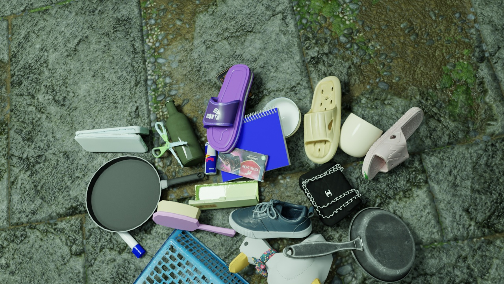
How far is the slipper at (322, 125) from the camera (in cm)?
99.6
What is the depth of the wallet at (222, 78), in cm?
110.3
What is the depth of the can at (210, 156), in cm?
105.9
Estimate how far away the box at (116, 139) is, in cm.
109.1
